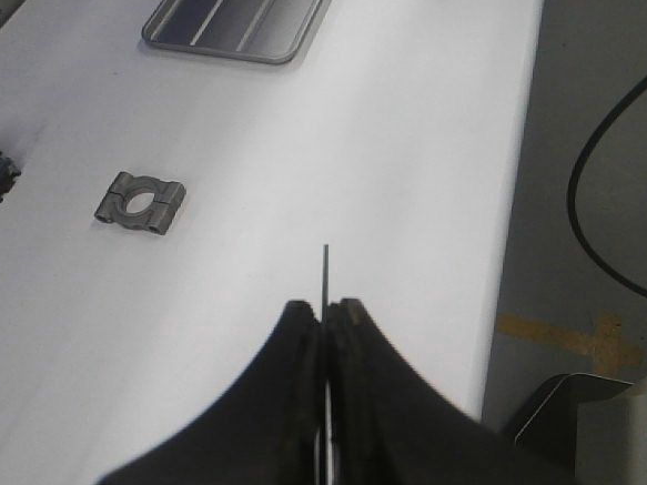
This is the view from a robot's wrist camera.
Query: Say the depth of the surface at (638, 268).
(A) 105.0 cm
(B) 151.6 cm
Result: A
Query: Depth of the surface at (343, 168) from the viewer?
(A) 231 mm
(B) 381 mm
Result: B
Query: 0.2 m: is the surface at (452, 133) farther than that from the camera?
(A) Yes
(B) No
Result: A
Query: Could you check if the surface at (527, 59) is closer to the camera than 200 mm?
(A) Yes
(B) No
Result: B
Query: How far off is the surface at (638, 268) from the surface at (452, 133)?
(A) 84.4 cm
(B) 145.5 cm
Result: A
